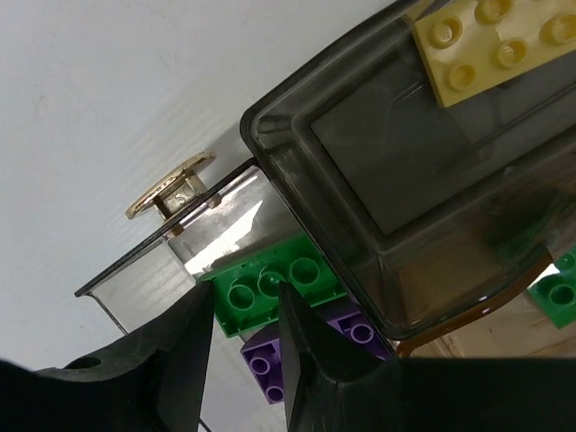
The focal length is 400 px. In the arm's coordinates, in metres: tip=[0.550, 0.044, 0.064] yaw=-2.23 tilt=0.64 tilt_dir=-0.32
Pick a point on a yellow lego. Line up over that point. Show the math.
Yellow lego: pixel (475, 45)
Spot straight below the gripper: (261, 269)
Error right in the image ≈ 0.076 m
Error up in the image ≈ 0.087 m
Image right, in the arm's axes = (cos(yaw), sin(yaw)) = (cos(-2.23), sin(-2.23)) = (-0.612, -0.790)
Image up, in the arm's axes = (-sin(yaw), cos(yaw)) = (0.790, -0.612)
Move = error right * image right + error up * image up = 0.076 * (-0.612, -0.790) + 0.087 * (0.790, -0.612) = (0.022, -0.113) m
Goal = tip + move = (0.550, 0.044) + (0.022, -0.113) = (0.572, -0.069) m
Distance to move = sqrt(0.022^2 + (-0.113)^2) = 0.115 m
Lined up before the move (within 0.02 m)? 0.115 >= 0.02, so no
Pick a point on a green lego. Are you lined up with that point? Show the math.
Green lego: pixel (247, 284)
Spot straight below the gripper: (261, 269)
Error right in the image ≈ -0.006 m
Error up in the image ≈ -0.007 m
Image right, in the arm's axes = (cos(yaw), sin(yaw)) = (cos(-2.23), sin(-2.23)) = (-0.612, -0.790)
Image up, in the arm's axes = (-sin(yaw), cos(yaw)) = (0.790, -0.612)
Move = error right * image right + error up * image up = -0.006 * (-0.612, -0.790) + (-0.007) * (0.790, -0.612) = (-0.002, 0.009) m
Goal = tip + move = (0.550, 0.044) + (-0.002, 0.009) = (0.548, 0.053) m
Distance to move = sqrt((-0.002)^2 + 0.009^2) = 0.009 m
Lined up (within 0.02 m)? 0.009 < 0.02, so yes
